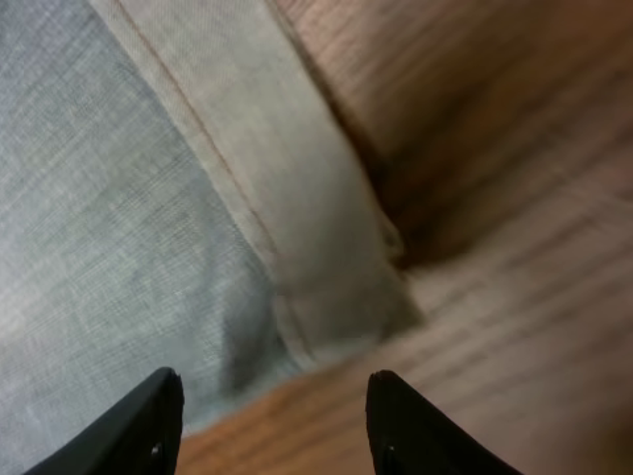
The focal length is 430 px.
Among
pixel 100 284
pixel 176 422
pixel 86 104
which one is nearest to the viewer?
pixel 176 422

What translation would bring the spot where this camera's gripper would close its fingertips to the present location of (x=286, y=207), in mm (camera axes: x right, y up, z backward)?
(3, 41, -3)

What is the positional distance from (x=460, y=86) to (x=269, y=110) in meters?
0.042

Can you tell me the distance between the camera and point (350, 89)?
9.9cm

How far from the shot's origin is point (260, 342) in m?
0.115

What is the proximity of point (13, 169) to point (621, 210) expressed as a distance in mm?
164

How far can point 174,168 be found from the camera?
11.4 cm

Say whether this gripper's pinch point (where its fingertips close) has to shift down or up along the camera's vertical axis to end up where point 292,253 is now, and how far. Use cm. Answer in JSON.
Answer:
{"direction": "up", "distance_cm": 3.1}

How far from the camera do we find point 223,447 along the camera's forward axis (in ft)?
0.518

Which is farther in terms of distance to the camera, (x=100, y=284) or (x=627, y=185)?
(x=100, y=284)

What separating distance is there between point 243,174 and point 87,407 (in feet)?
0.424

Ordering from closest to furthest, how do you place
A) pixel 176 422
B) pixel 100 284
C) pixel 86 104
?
pixel 176 422 → pixel 86 104 → pixel 100 284

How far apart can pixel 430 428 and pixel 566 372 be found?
2.76 inches

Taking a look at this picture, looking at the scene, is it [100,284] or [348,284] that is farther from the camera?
[100,284]

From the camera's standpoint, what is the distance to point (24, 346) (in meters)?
0.157

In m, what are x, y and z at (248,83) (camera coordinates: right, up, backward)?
(-0.016, 0.036, -0.098)

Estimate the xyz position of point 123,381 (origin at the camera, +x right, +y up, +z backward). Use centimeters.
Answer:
(-7.2, -5.4, -15.3)

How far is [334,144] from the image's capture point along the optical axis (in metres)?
0.096

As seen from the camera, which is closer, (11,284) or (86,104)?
(86,104)

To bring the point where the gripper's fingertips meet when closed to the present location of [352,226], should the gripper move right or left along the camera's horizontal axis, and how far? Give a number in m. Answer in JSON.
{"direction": "right", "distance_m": 0.018}

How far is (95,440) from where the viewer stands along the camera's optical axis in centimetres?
5.9

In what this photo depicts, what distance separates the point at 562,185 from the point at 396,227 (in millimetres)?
37

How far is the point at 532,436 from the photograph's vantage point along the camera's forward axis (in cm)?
12.9

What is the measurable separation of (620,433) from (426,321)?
0.059 m

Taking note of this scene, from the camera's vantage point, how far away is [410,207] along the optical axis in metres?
0.107

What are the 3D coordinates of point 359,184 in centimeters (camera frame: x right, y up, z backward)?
(0.9, 1.2, -9.7)

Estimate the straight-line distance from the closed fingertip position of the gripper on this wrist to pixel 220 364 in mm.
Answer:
38
